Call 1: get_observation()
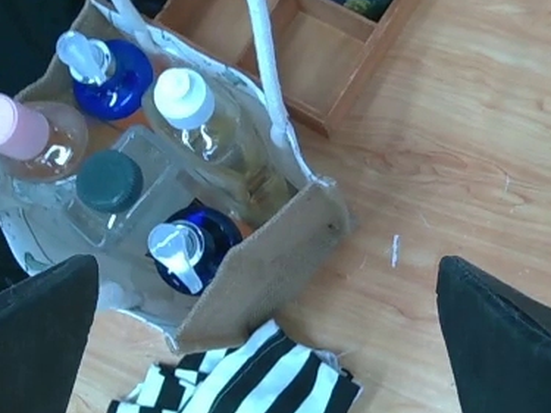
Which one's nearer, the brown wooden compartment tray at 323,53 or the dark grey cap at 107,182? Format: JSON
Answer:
{"result": "dark grey cap"}
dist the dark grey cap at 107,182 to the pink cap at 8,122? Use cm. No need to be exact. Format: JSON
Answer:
{"result_cm": 6}
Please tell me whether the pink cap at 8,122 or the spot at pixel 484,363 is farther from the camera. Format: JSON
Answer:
{"result": "pink cap at 8,122"}
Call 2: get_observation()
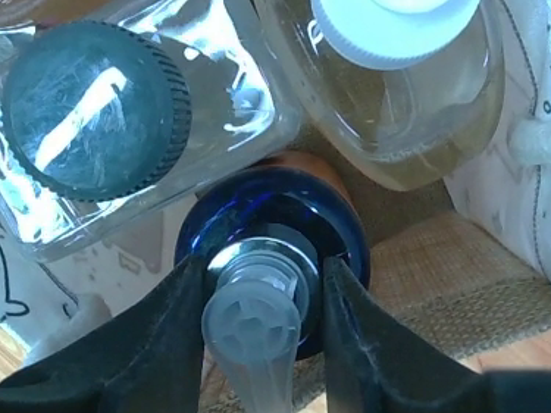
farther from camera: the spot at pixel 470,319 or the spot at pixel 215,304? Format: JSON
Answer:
{"result": "spot at pixel 470,319"}
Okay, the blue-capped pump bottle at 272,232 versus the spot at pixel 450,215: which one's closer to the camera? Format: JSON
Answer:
{"result": "blue-capped pump bottle at 272,232"}
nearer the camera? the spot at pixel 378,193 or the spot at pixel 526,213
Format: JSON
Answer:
{"result": "spot at pixel 526,213"}
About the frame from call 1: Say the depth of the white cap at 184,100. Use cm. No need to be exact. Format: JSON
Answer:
{"result_cm": 31}
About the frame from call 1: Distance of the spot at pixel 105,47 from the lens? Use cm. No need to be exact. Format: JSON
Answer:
{"result_cm": 35}
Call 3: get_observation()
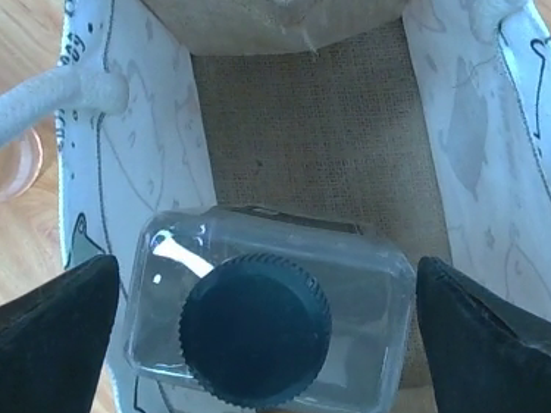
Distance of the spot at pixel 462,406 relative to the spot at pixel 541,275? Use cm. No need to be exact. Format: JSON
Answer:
{"result_cm": 10}
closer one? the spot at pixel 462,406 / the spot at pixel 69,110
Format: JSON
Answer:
{"result": "spot at pixel 462,406"}
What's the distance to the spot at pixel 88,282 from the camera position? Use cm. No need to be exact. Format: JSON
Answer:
{"result_cm": 13}
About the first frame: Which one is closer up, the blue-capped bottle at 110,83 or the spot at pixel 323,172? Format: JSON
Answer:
{"result": "blue-capped bottle at 110,83"}
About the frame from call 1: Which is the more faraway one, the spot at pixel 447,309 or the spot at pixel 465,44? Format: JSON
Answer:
{"result": "spot at pixel 465,44"}
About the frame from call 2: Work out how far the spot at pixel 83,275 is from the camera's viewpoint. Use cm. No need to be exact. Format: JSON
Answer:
{"result_cm": 18}
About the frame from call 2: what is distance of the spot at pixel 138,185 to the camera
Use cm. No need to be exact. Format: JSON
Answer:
{"result_cm": 11}
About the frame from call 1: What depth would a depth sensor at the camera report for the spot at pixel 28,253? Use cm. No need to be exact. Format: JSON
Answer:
{"result_cm": 37}
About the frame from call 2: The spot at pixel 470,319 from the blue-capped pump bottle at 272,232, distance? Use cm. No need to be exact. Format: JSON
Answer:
{"result_cm": 6}
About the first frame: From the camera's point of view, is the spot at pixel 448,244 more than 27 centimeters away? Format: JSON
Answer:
{"result": true}
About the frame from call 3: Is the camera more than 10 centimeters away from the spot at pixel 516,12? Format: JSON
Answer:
{"result": true}
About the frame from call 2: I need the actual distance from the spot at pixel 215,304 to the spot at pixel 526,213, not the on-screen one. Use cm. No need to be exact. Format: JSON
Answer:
{"result_cm": 9}
